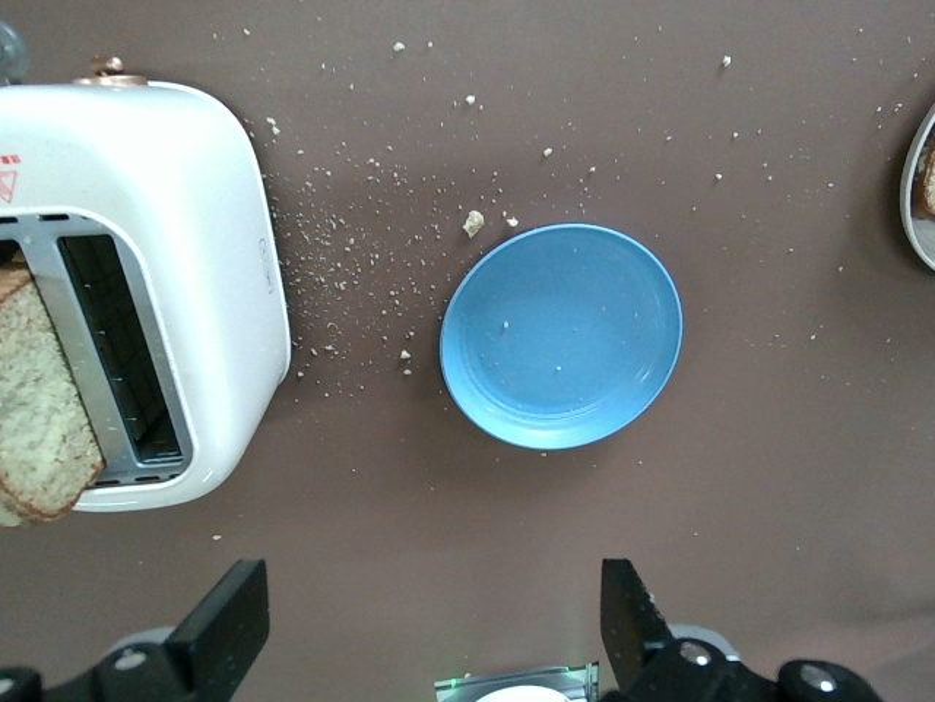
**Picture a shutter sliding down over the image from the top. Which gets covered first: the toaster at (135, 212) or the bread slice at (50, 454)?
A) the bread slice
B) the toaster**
B

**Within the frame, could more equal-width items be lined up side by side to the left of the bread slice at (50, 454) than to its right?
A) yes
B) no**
B

